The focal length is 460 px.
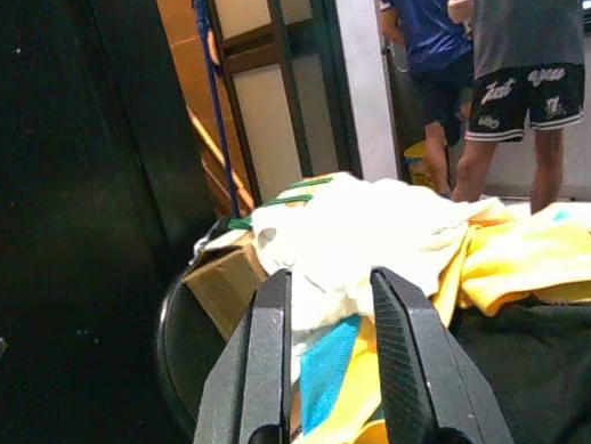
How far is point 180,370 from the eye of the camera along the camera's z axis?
1.609ft

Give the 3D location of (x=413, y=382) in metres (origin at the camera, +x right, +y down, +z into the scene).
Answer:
(0.020, 0.027, 0.077)

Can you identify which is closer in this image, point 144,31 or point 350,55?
point 144,31

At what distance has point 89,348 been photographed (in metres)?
0.512

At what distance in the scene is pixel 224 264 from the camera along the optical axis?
1.497 feet

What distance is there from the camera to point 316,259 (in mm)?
392

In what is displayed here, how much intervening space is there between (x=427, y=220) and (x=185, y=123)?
1.275 ft

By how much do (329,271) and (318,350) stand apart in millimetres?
65

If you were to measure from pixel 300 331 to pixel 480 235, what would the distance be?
0.511 feet

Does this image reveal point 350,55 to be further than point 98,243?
Yes

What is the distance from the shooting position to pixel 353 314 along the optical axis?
1.082ft

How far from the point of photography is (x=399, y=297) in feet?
0.308

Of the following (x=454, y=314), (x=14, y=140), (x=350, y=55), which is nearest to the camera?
(x=454, y=314)

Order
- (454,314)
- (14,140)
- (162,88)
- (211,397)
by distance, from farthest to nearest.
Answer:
(162,88) > (14,140) > (454,314) > (211,397)

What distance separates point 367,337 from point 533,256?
0.119 metres

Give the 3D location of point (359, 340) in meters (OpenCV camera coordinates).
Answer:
(0.044, 0.082, 0.318)

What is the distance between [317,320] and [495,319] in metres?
0.117

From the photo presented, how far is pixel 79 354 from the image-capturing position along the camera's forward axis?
0.503 m

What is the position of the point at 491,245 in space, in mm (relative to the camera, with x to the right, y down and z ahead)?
(141, 17, 335)

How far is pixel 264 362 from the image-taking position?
0.252ft

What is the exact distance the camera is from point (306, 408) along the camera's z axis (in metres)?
0.299

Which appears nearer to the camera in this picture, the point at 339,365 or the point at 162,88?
the point at 339,365

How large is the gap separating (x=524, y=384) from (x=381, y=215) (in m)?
0.198
